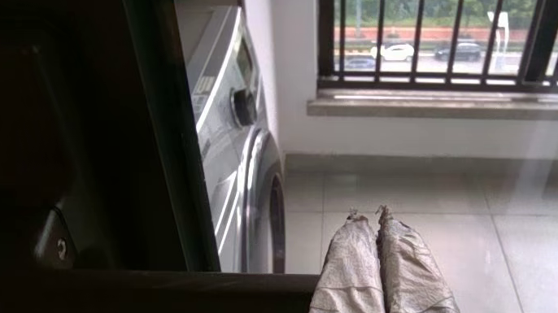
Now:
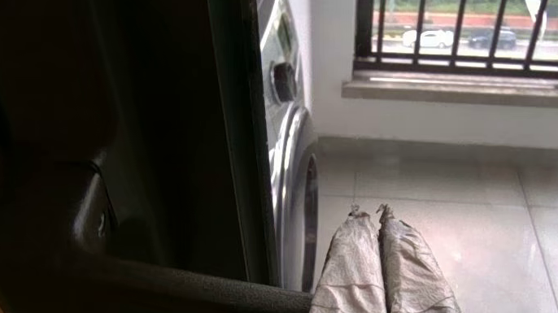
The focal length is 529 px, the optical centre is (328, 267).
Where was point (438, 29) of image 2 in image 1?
[404, 43]
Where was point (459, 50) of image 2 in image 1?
[419, 67]
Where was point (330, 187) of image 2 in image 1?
[298, 203]
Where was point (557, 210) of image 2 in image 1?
[519, 217]
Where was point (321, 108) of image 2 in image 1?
[287, 126]
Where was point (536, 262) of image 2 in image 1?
[500, 268]
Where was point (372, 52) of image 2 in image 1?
[334, 71]
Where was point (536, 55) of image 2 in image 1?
[492, 70]
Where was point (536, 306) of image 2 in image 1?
[501, 310]
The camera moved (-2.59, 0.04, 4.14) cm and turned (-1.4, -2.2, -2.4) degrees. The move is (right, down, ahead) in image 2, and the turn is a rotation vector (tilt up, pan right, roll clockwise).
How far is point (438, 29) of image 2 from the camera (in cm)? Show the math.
In image 1: (404, 43)
Lens distortion: small
Corrected for the turn = (404, 43) rotated by (1.4, 2.2, 2.4) degrees = (436, 30)
Shift in x = 436 - 438 = -2 px, too small to triangulate
Estimated depth ≈ 185.0 cm
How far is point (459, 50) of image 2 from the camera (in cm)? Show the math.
In image 1: (419, 67)
Lens distortion: small
Corrected for the turn = (419, 67) rotated by (1.4, 2.2, 2.4) degrees = (450, 55)
Shift in x = 450 - 459 = -9 px, too small to triangulate
Estimated depth ≈ 189.5 cm
